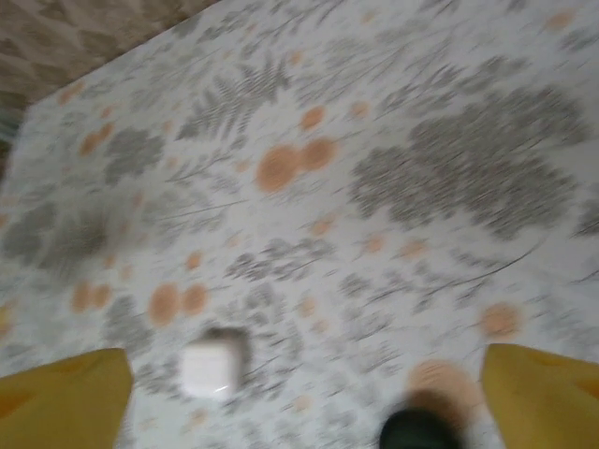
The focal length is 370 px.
1. Does the earbud at (418,432) lie farther from the camera than the spot at (130,318)?
no
2. For this image, determine the depth of the spot at (383,33).
320 millimeters
3. how far between the spot at (415,35) and the earbud at (418,432)
292 millimeters
4. What's the camera depth reading for the case at (211,367)?
278 millimeters
